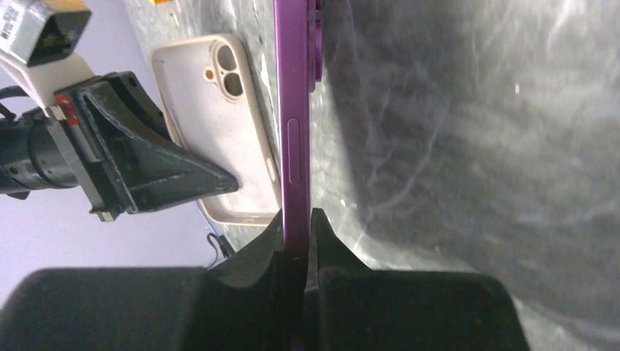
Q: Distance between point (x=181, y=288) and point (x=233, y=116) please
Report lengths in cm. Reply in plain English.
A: Around 20.7 cm.
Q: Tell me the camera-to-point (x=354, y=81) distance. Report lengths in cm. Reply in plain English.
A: Approximately 13.0 cm.
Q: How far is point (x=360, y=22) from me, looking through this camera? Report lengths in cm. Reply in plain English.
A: I'd say 11.4 cm.
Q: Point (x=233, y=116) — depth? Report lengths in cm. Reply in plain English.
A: It's roughly 22.7 cm from the lens.
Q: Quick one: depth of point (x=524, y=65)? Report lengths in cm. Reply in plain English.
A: 7.7 cm.
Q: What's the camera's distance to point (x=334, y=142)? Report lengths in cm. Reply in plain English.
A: Approximately 16.2 cm.
